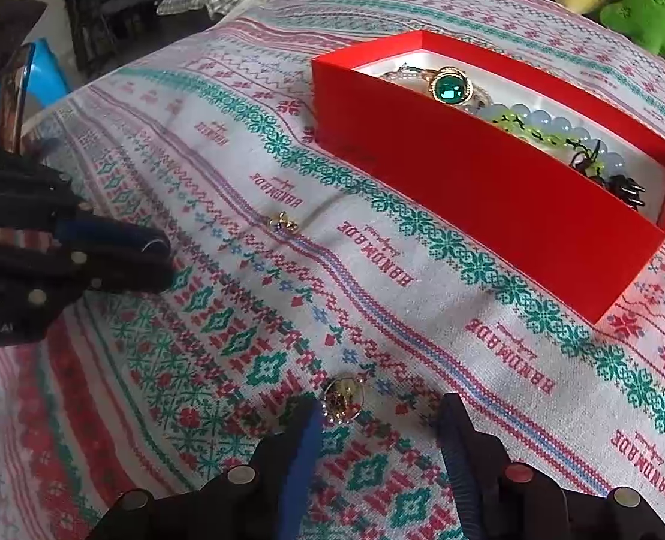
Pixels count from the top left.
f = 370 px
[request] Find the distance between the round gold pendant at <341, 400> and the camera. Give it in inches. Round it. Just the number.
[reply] 5
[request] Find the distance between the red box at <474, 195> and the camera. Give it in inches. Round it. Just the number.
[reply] 6
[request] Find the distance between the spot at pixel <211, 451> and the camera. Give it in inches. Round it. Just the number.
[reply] 4
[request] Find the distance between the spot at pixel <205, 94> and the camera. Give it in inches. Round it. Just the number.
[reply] 9
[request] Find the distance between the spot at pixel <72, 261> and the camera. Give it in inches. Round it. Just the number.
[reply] 5
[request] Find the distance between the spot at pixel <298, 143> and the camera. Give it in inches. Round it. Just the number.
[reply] 8
